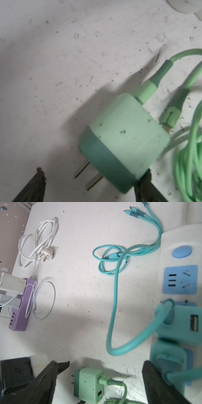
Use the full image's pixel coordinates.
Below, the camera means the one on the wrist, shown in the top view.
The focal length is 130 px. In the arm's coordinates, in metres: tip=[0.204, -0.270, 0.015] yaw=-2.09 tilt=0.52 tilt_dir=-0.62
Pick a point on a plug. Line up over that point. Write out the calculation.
Plug: at (123, 141)
Where the gripper would land: (86, 171)
Gap right in the image ≈ 0.019 m
Gap up in the image ≈ 0.028 m
Image right, in the arm's axes = (cos(yaw), sin(yaw)) = (cos(-2.09), sin(-2.09)) = (-0.496, -0.868)
Image up, in the arm's axes = (-sin(yaw), cos(yaw)) = (0.868, -0.496)
Move = gap right * image right + gap up * image up = 0.019 * (-0.496, -0.868) + 0.028 * (0.868, -0.496) = (0.015, -0.030) m
Goal = tip + move = (0.204, -0.270) + (0.015, -0.030) = (0.219, -0.300) m
Distance to move = sqrt(0.015^2 + (-0.030)^2) = 0.034 m
Lined up already (within 0.02 m)? 0.034 >= 0.02, so no
